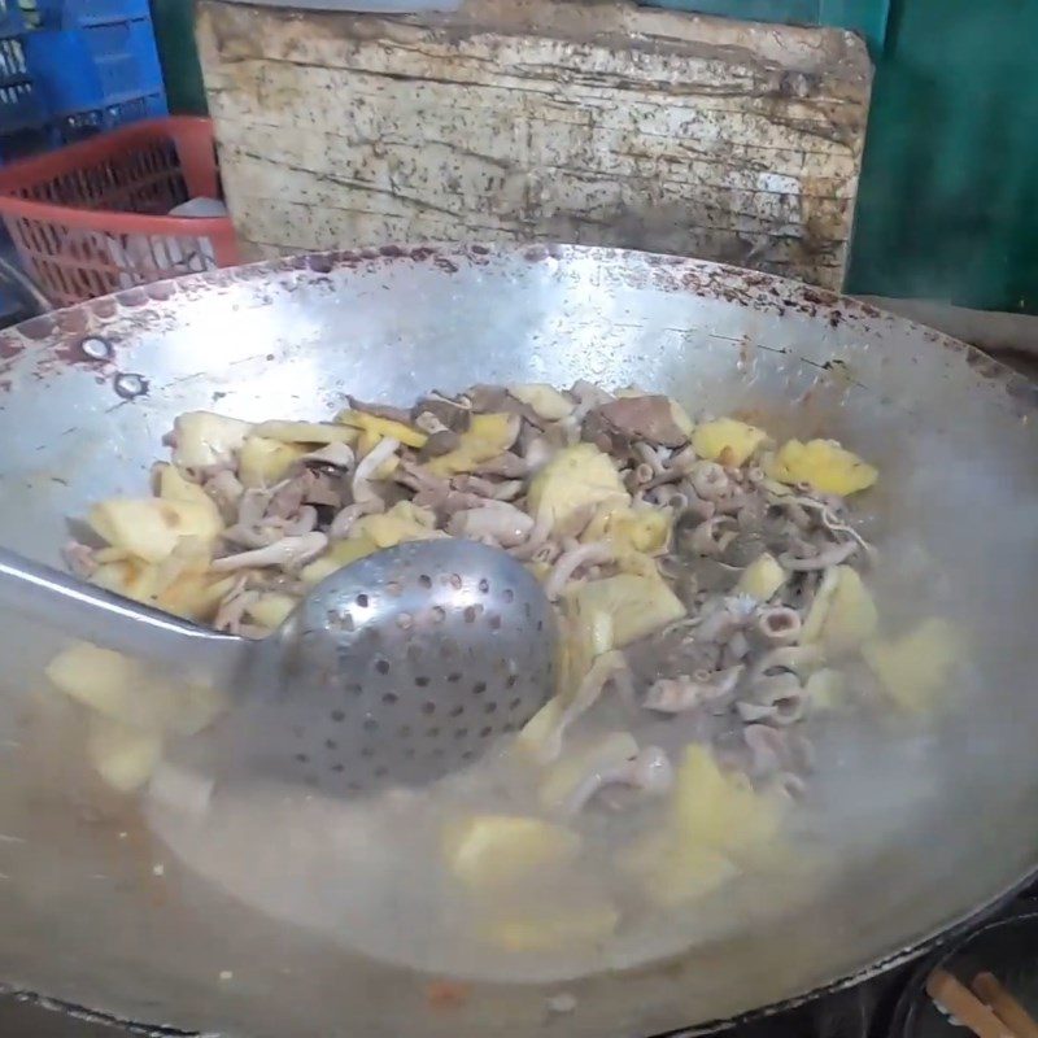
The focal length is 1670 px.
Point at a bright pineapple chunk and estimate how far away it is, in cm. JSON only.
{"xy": [131, 692], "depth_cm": 65.4}
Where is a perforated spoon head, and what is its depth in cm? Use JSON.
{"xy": [398, 668], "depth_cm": 60.5}
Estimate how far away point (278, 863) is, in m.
0.599
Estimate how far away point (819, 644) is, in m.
0.685
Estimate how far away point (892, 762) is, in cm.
61.7
